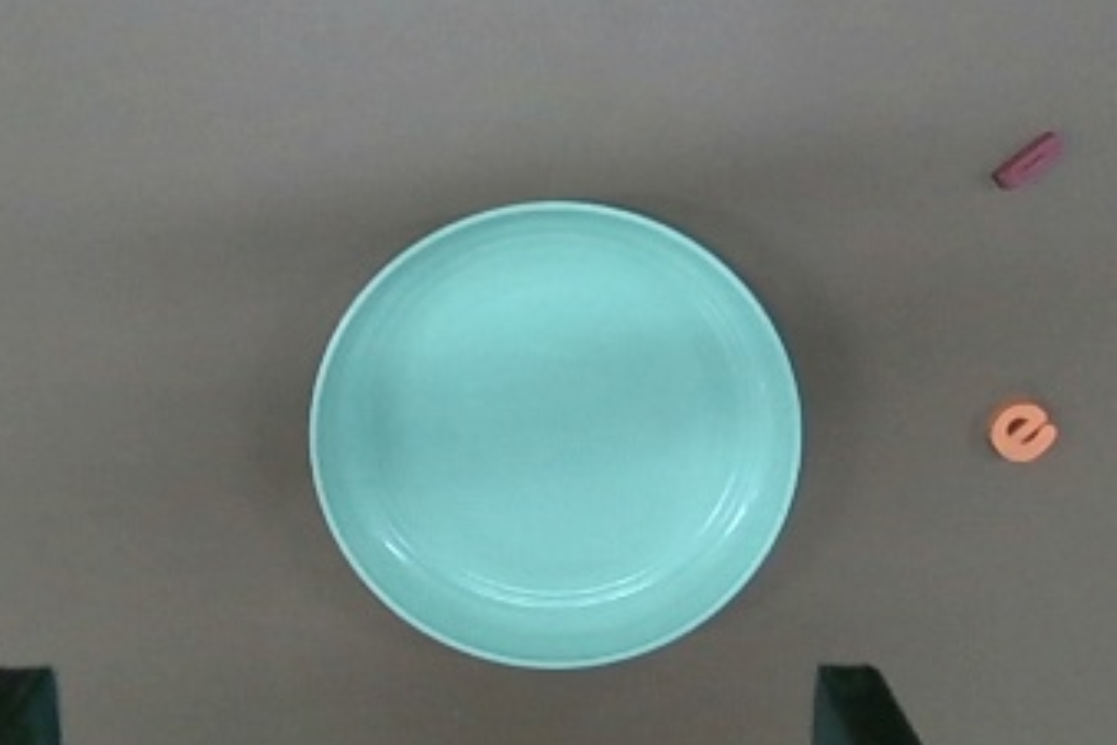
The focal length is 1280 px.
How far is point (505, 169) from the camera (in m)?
0.520
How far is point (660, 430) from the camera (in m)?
0.532
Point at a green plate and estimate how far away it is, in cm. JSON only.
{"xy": [558, 420], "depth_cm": 53.4}
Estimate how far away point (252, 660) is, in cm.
55.8
